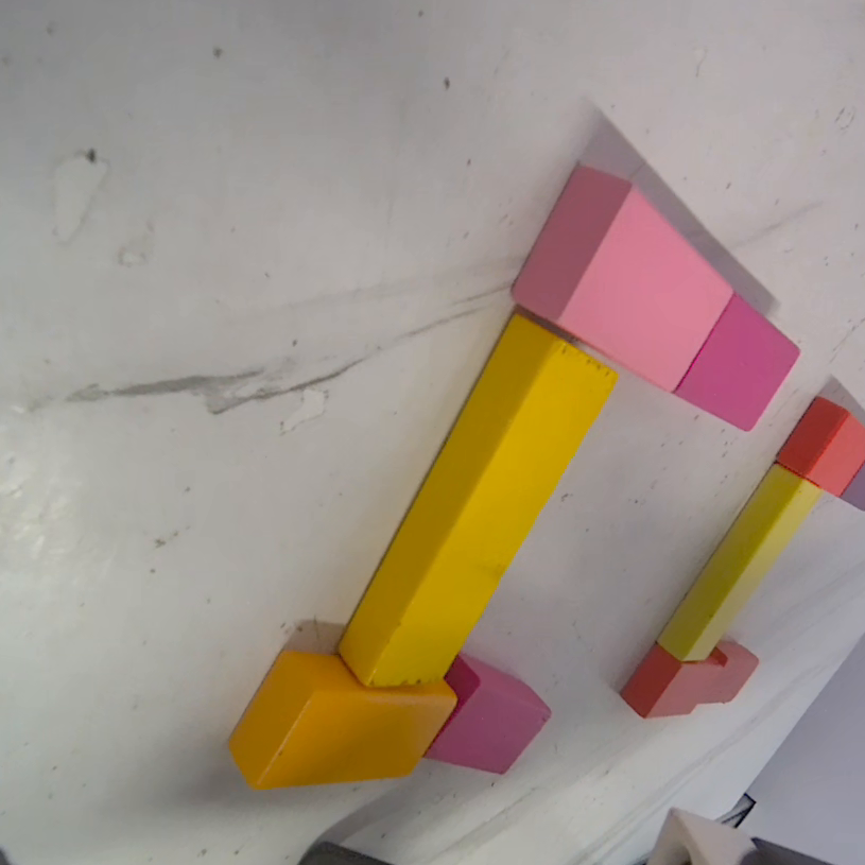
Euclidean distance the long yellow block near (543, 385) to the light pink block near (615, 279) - 25 mm
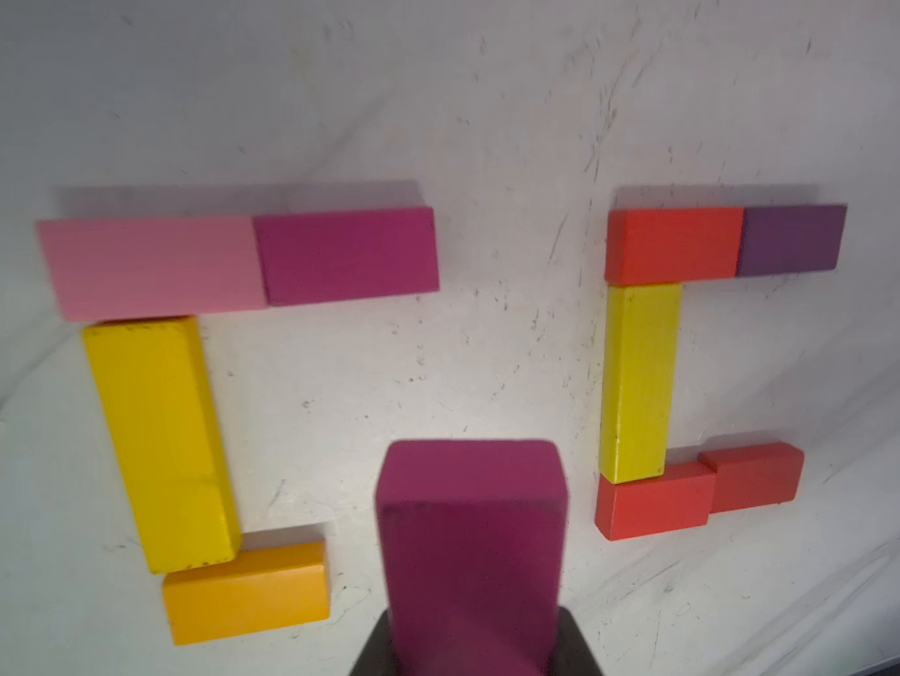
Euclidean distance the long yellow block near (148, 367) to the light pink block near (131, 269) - 30 mm
